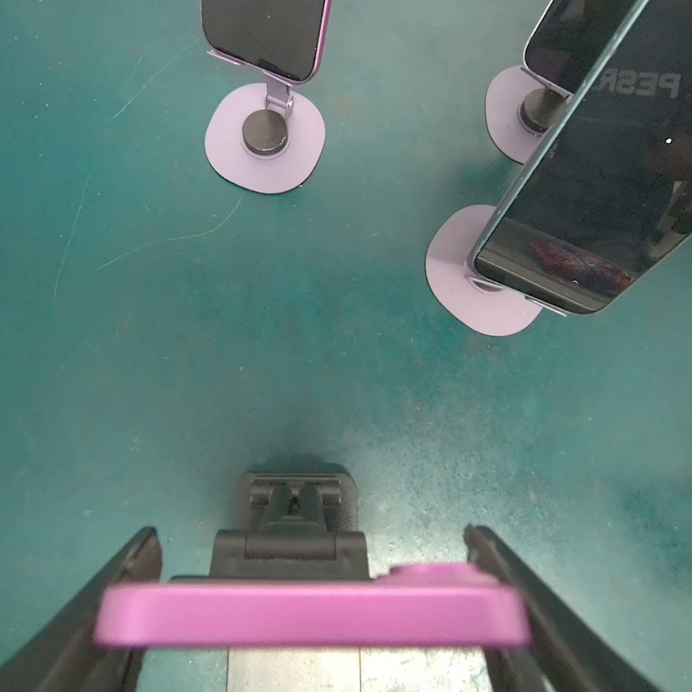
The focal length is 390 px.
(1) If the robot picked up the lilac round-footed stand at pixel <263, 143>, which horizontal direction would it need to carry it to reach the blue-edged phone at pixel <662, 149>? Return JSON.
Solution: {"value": "right"}
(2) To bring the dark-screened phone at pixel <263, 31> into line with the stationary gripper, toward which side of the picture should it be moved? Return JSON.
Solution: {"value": "right"}
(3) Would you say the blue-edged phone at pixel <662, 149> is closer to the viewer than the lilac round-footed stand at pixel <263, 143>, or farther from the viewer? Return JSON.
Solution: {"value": "closer"}
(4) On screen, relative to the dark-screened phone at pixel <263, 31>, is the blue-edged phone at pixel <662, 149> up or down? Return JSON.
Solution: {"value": "down"}
